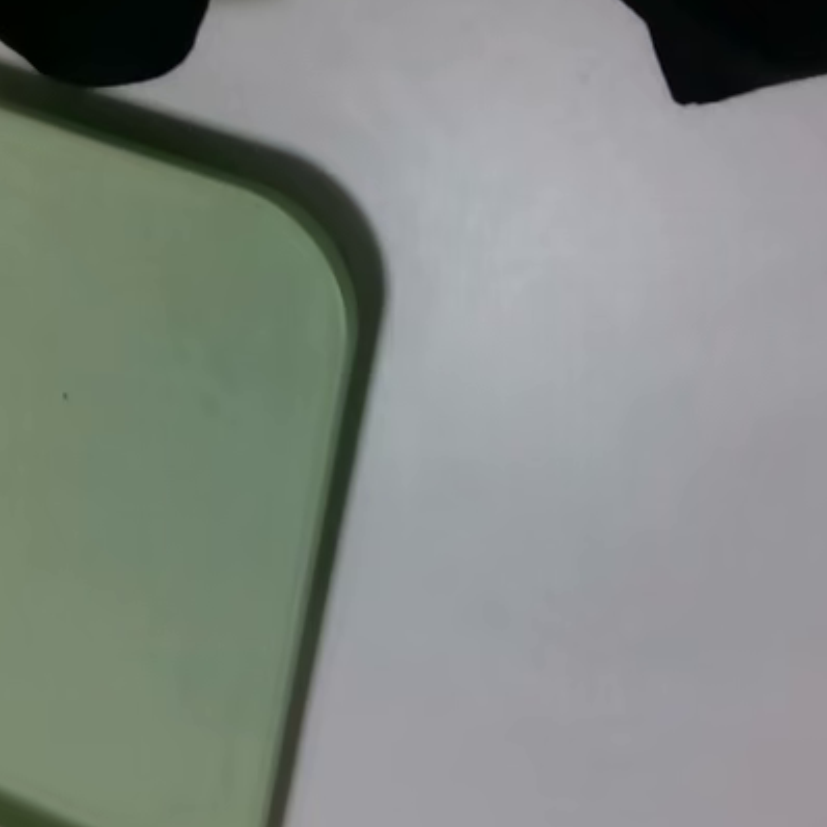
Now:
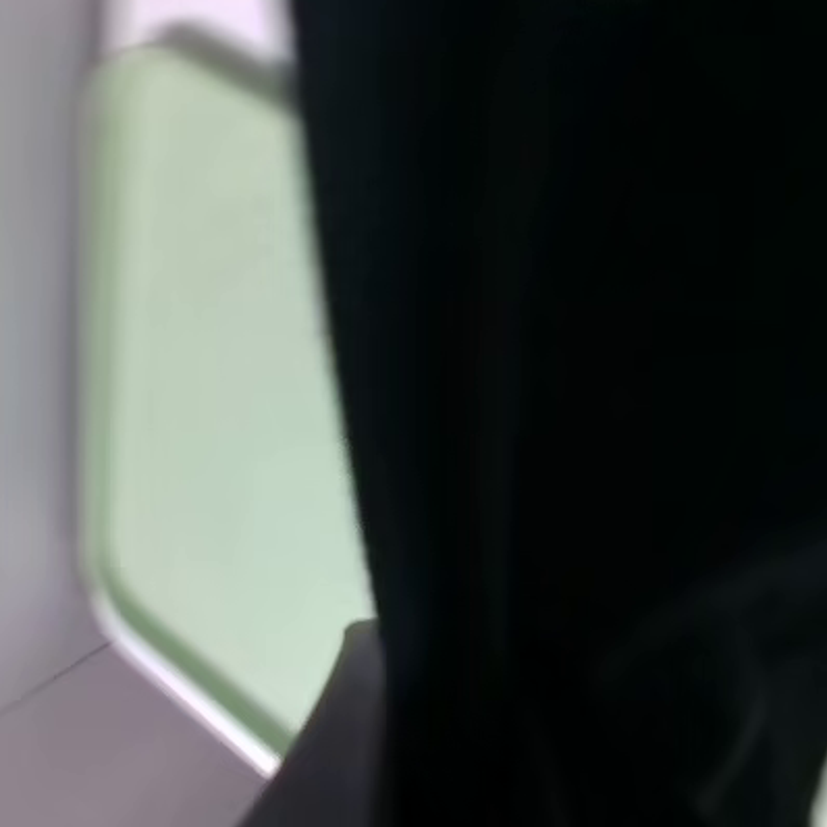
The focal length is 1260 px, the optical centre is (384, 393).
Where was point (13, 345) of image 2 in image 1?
out of view
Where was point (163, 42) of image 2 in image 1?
out of view
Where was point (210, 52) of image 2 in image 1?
out of view
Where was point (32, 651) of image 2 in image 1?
out of view
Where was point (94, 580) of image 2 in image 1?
out of view
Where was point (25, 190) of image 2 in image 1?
out of view
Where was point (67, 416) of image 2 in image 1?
out of view
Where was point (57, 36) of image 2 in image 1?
out of view
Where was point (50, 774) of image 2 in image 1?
out of view
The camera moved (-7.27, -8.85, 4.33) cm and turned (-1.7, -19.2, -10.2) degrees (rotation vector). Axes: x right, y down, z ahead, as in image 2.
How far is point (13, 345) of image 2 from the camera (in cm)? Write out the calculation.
In image 1: out of view, so can't triangulate
Estimated depth ≈ 50.4 cm
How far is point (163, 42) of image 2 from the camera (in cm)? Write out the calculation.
In image 1: out of view, so can't triangulate
Estimated depth ≈ 46.0 cm
